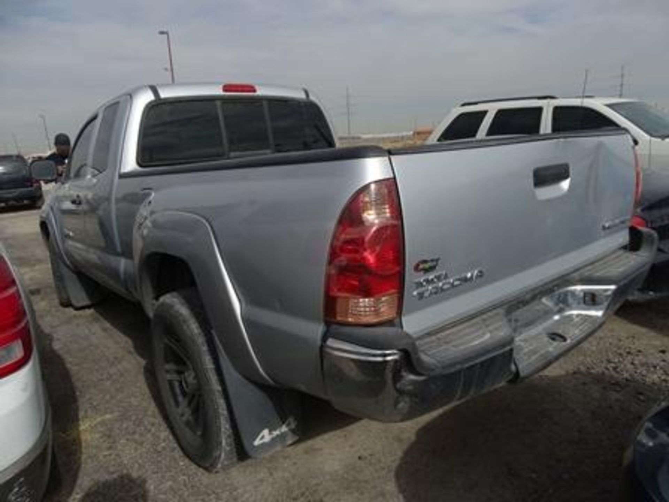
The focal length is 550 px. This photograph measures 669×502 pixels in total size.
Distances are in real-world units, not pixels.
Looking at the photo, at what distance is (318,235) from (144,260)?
1466 mm

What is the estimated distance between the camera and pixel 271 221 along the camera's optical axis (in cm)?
205

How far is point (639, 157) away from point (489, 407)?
6.16m

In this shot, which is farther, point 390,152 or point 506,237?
point 506,237

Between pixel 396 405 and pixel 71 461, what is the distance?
1939 mm

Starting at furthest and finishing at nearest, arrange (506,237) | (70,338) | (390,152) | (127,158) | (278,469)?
(70,338), (127,158), (278,469), (506,237), (390,152)

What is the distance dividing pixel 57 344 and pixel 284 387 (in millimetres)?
3086

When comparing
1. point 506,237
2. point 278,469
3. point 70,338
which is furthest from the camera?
point 70,338

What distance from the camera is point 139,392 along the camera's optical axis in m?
3.58

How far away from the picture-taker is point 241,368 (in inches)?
92.5

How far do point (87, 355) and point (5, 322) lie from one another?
2.54 meters

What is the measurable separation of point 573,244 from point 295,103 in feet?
7.95

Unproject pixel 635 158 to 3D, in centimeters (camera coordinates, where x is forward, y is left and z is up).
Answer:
(301, -165, 50)

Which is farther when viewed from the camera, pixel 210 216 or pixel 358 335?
pixel 210 216

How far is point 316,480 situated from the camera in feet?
8.54

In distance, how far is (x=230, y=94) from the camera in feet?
12.7

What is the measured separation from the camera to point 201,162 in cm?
332

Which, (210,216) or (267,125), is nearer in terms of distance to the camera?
(210,216)

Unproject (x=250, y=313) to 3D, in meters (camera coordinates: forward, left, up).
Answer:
(2.21, 0.34, -0.25)

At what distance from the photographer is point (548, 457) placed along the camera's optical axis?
2.68m

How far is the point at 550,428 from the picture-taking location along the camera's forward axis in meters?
2.93

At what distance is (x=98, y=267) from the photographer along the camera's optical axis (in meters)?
4.08

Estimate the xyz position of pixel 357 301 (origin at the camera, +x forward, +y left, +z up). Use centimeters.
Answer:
(186, -8, -17)
